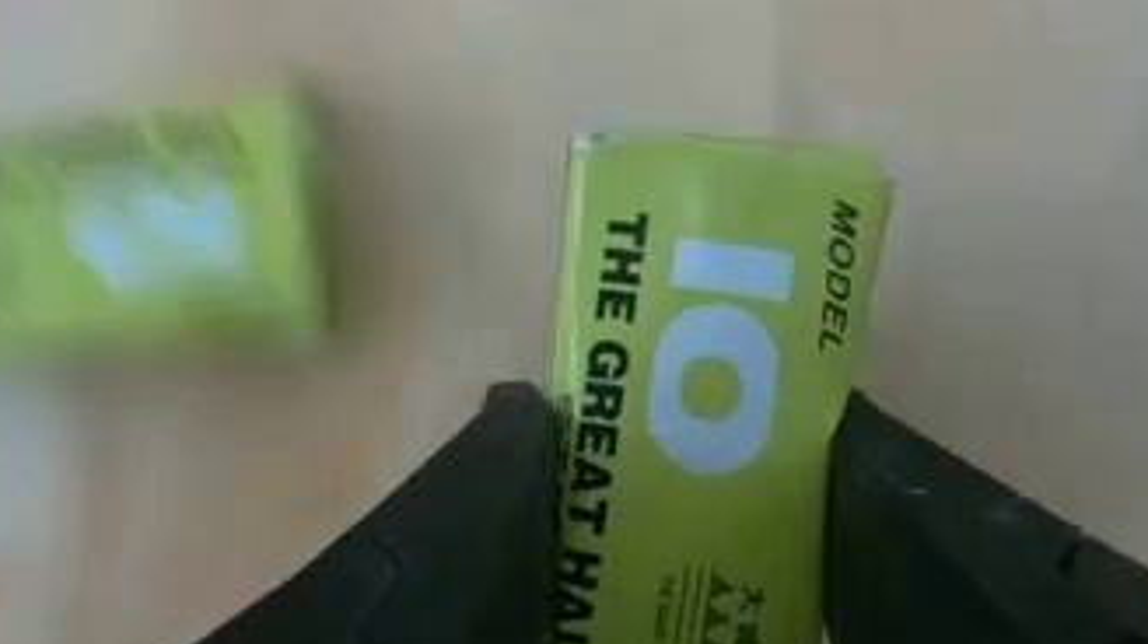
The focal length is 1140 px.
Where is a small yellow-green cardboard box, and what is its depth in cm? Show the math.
Location: (117, 232)
Edge pixels: (111, 116), (121, 344)
Size in the image = sqrt((121 - 111)^2 + (344 - 116)^2) = 228 px
Actual size ≈ 2.6 cm
Depth = focal length * actual size / size in the image = 1140 * 2.6 / 228 = 13.0 cm
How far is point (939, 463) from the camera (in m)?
0.089
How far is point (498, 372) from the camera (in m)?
0.139
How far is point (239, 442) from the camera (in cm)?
14.2
